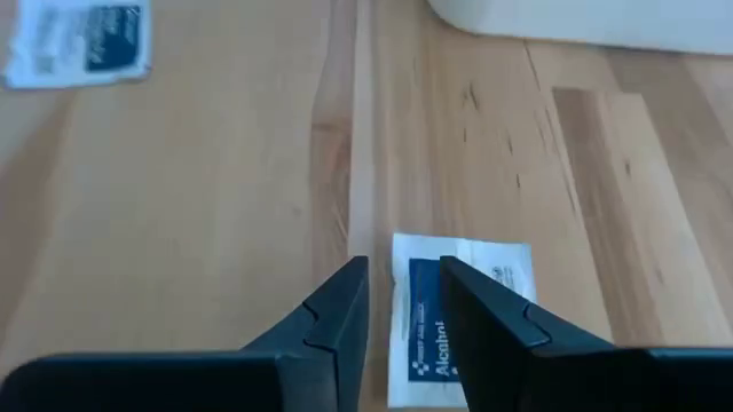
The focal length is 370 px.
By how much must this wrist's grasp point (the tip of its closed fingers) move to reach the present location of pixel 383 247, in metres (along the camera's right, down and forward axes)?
(-0.008, -0.005, 0.017)

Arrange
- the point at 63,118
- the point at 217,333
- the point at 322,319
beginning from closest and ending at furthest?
the point at 322,319
the point at 217,333
the point at 63,118

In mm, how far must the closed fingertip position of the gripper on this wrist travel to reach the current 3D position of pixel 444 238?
26

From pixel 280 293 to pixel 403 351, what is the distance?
0.139 ft

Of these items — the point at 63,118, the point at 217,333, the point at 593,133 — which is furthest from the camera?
the point at 593,133

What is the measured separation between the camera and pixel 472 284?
3.27 inches

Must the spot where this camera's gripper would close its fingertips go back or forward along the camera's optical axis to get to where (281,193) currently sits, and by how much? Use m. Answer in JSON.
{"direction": "forward", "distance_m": 0.021}

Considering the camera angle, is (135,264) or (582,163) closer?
(135,264)

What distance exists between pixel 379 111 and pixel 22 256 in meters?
0.128

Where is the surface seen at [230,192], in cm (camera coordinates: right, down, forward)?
(-5.0, -0.5, 12.8)

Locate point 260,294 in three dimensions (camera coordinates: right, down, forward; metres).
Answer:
(-0.036, 0.027, 0.116)

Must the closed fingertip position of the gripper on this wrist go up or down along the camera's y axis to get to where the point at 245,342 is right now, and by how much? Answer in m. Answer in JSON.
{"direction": "down", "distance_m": 0.022}

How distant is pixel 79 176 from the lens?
0.124 meters

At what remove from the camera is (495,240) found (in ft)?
0.431

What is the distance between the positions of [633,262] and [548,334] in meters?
0.098

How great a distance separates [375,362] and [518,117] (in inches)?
4.46

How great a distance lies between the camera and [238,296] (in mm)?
115

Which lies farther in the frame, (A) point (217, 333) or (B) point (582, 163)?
(B) point (582, 163)

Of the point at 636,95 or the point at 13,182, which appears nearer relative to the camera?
the point at 13,182

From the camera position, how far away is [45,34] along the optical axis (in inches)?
5.74

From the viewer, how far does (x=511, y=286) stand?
0.407ft

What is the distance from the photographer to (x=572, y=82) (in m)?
0.168

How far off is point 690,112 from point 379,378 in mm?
181

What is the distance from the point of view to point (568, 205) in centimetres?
14.1

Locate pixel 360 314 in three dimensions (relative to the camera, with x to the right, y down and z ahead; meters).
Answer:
(-0.003, 0.024, 0.083)

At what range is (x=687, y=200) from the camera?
147mm
